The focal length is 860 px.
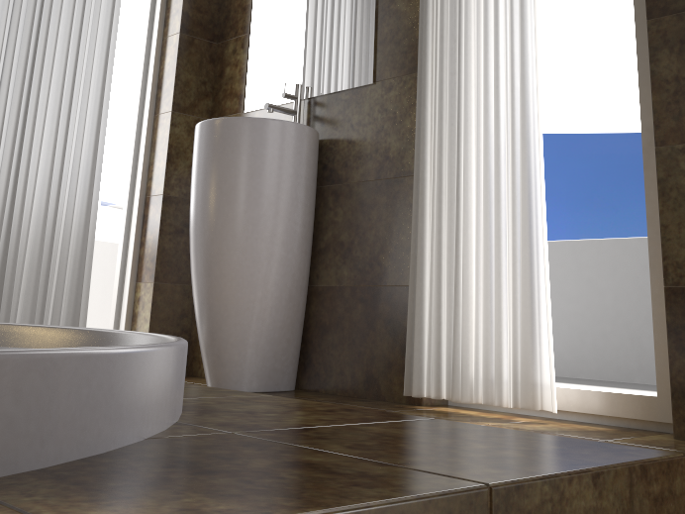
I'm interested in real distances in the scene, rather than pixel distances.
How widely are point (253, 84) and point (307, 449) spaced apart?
284 cm

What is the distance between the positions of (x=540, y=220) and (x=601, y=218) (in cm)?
1460

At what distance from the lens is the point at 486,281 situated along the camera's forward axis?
2570 mm

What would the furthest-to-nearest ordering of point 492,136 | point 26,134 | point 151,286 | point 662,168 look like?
point 151,286
point 26,134
point 492,136
point 662,168

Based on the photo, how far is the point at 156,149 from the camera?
369 centimetres

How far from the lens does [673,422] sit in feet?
7.25

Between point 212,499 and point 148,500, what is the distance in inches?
1.6

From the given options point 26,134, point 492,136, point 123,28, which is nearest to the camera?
point 492,136

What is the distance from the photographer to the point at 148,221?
3.67 m

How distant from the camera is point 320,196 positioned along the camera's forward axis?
10.5 feet

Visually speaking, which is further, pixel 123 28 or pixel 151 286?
pixel 123 28

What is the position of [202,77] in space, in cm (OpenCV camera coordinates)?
(-63, -79, 374)

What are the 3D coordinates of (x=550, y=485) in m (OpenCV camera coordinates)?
(0.18, 0.19, 0.78)

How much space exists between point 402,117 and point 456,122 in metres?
0.27

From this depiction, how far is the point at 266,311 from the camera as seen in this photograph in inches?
117

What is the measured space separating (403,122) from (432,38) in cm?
31

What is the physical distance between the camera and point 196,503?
1.99 ft

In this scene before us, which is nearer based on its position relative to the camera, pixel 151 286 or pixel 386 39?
pixel 386 39

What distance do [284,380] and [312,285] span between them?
0.34 meters

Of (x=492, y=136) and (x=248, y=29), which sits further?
(x=248, y=29)

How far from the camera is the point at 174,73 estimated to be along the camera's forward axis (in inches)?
144

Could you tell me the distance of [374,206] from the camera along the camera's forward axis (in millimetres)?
2995

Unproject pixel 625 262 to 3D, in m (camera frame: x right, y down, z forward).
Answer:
(1.65, 0.03, 5.11)
